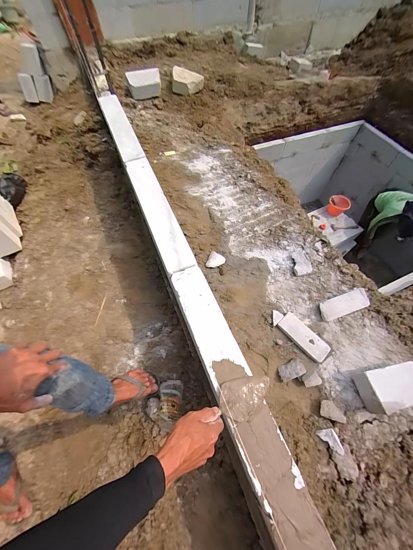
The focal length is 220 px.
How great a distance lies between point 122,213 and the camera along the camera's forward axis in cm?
121.4

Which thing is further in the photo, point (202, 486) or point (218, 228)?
point (218, 228)

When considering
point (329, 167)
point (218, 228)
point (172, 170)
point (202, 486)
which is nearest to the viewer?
point (202, 486)

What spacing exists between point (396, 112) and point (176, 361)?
2427mm

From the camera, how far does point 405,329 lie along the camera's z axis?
88.5 centimetres

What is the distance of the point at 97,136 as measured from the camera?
4.524 feet

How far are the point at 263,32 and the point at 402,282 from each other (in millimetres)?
1979

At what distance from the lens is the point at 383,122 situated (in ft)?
6.016

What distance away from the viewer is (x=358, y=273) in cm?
122.1

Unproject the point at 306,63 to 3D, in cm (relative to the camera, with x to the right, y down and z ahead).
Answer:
(80.5, -169.7, 178.4)

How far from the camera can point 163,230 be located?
73.7 centimetres

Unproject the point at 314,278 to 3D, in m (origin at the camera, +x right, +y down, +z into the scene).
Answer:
(0.438, 0.013, 0.906)

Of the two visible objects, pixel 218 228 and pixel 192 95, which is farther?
pixel 192 95

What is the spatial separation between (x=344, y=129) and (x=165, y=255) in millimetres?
2220

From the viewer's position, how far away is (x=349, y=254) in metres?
2.275

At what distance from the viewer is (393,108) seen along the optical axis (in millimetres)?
1725

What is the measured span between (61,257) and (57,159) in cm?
79.3

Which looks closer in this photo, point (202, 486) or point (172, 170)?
point (202, 486)

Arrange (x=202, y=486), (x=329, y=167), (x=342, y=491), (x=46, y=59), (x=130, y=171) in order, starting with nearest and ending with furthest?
(x=342, y=491), (x=202, y=486), (x=130, y=171), (x=46, y=59), (x=329, y=167)

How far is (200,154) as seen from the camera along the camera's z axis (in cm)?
129.4

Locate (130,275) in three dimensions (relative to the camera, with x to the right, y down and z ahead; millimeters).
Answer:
(-366, 5, 1071)

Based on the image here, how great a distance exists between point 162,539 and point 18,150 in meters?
2.181

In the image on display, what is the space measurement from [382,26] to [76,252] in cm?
263.8
